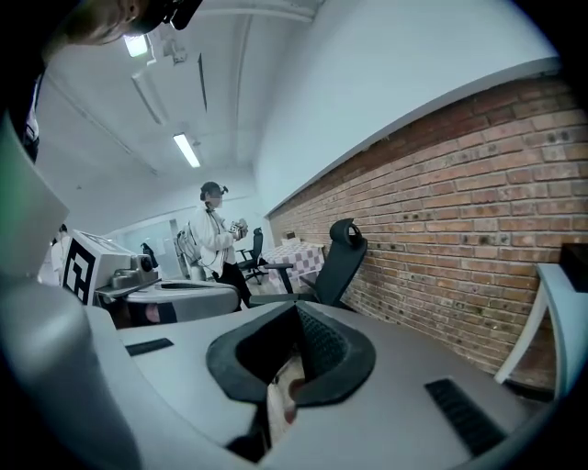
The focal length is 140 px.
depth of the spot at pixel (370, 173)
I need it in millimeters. Depth: 797 millimeters.
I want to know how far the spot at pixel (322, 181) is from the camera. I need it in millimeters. Its depth is about 1272 millimeters.
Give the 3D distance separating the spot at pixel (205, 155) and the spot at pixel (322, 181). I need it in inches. Roughly 123.4 inches.
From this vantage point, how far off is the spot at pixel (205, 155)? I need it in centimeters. I'd say 271.1 centimeters.
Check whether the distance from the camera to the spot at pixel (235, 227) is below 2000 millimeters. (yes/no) yes
